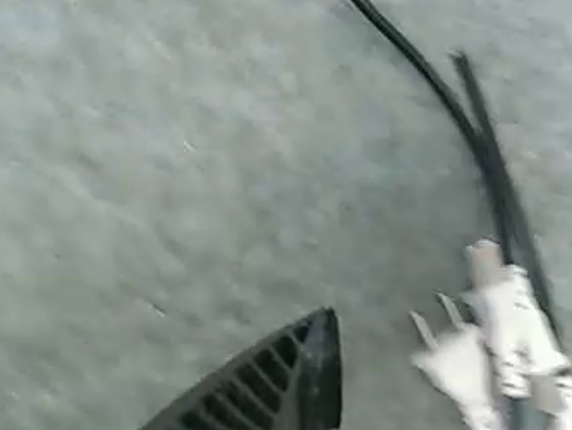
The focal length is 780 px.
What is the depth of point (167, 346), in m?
0.233
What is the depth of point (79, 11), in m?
0.237
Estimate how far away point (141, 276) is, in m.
0.233
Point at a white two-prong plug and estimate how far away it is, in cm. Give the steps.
Position in the image: (452, 360)
Edges: (440, 389), (485, 351)
Apparent size = √((485 − 440)² + (389 − 351)²) = 59 px
True size ≈ 2.1 cm
Distance = focal length × true size / apparent size = 780 × 2.1 / 59 = 27.8 cm
